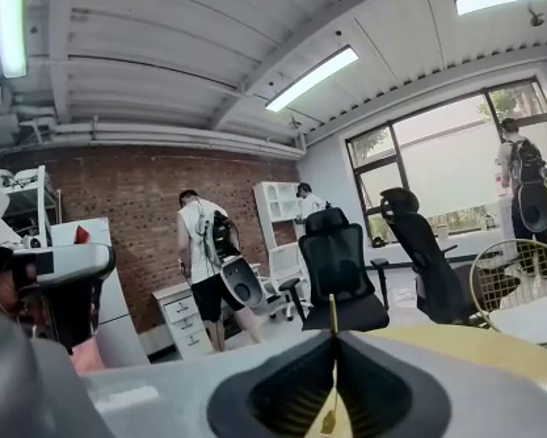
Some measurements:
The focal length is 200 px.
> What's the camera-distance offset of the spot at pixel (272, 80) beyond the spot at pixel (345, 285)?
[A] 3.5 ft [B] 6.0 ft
[A] 3.5 ft
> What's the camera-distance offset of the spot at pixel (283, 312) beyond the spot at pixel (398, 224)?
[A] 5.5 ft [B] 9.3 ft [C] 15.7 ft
[A] 5.5 ft
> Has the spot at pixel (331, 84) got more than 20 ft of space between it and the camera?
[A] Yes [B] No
[B] No
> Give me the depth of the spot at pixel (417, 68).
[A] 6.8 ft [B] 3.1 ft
[A] 6.8 ft
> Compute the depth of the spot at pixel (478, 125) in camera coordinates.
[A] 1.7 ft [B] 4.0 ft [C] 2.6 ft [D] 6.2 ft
[D] 6.2 ft
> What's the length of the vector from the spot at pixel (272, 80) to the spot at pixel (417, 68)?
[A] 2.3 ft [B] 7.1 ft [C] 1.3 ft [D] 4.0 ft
[B] 7.1 ft
